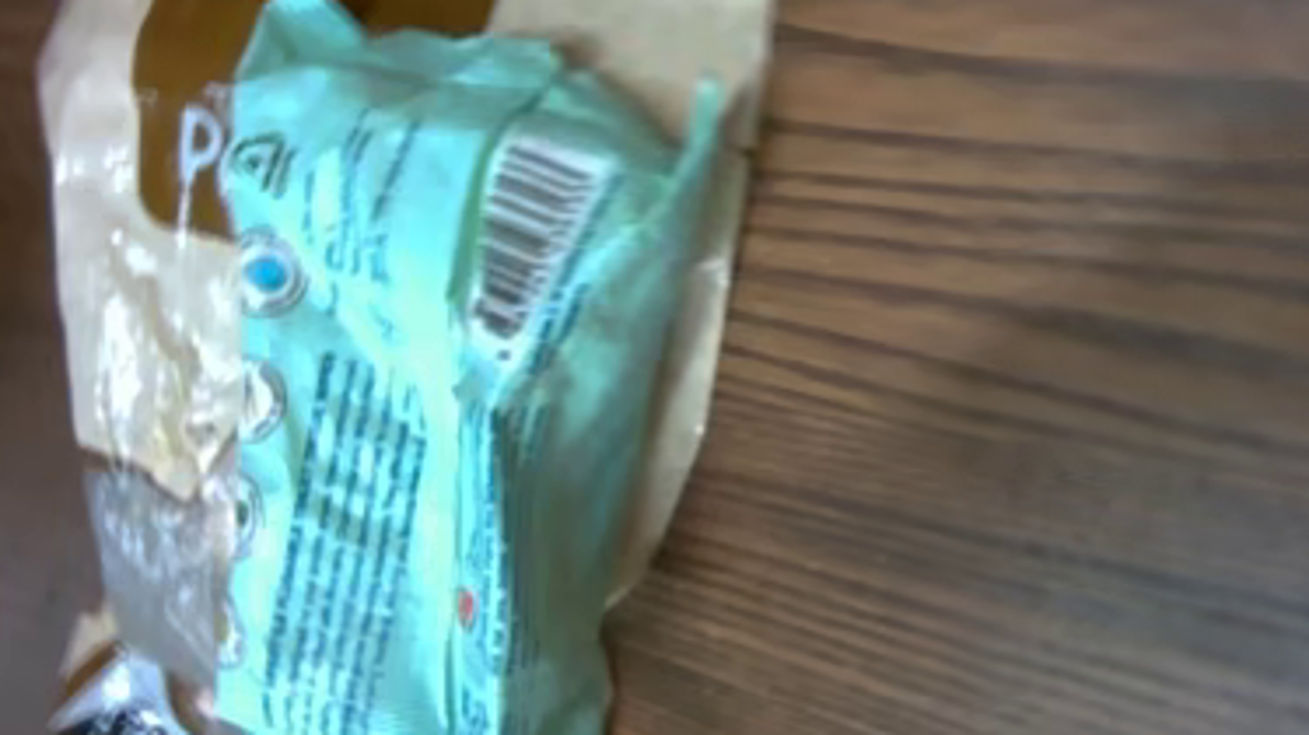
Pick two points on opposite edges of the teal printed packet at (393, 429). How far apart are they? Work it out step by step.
Physical size: about 6.4 cm
Endpoints: (246, 406), (637, 468)
Size in the image = sqrt((637 - 246)^2 + (468 - 406)^2) = 396 px
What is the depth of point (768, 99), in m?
0.159
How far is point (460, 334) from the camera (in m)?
0.159
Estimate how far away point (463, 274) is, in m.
0.157
